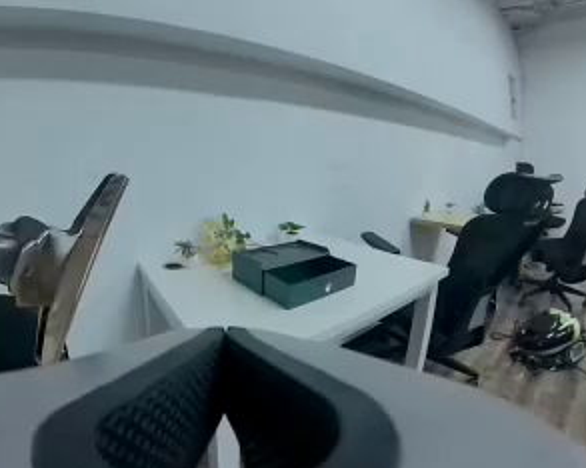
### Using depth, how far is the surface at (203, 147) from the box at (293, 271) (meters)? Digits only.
0.526

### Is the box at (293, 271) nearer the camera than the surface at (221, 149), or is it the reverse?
box at (293, 271)

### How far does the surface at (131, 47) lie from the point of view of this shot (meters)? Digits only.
0.734

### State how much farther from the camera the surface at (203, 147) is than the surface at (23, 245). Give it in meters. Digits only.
0.810

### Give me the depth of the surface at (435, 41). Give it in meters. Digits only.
1.666

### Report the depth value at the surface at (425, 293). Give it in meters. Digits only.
0.922

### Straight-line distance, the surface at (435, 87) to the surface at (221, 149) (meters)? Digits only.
1.447

